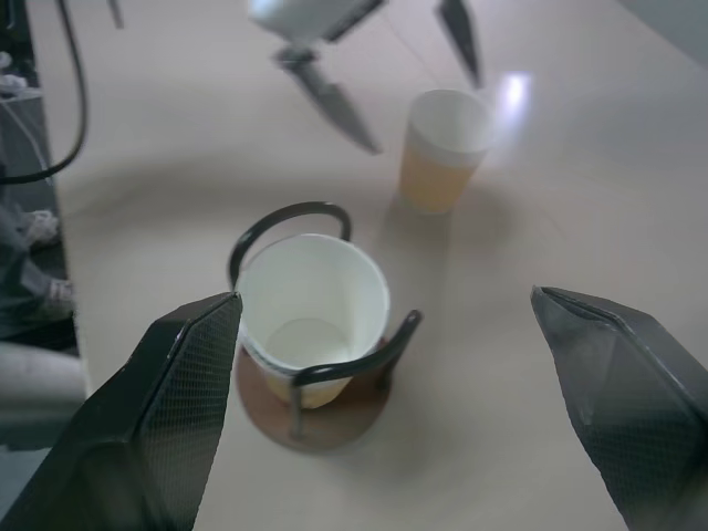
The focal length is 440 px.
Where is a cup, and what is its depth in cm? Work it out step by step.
Location: (448, 135)
Edge pixels: (437, 212), (456, 91)
Span in pixels = √((456 - 437)² + (212 - 91)²) = 122 px
Real span ≈ 10.0 cm
Distance from the camera = focal length · real span / span in pixels = 440 · 10.0 / 122 = 36.1 cm
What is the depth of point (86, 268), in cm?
32.7
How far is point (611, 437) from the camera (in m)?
0.074
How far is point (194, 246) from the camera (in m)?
0.346
